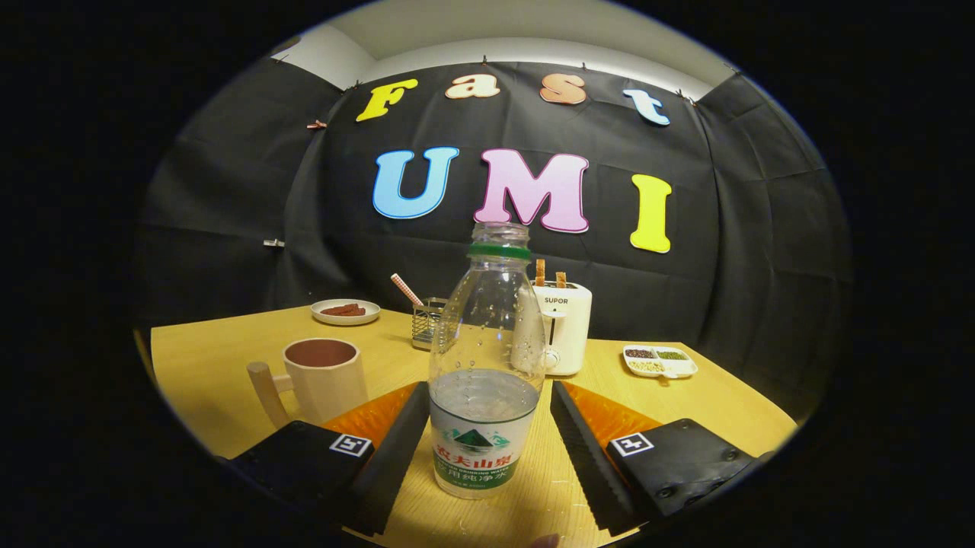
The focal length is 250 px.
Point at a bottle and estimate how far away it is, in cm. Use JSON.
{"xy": [487, 366], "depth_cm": 11.3}
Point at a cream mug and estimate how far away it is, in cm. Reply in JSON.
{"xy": [324, 376], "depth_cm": 16.2}
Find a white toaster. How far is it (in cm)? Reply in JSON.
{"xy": [567, 328], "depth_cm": 36.8}
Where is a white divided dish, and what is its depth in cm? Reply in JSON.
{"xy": [660, 361], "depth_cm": 40.1}
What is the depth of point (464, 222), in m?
0.76
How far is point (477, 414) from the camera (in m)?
0.11
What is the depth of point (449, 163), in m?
0.75
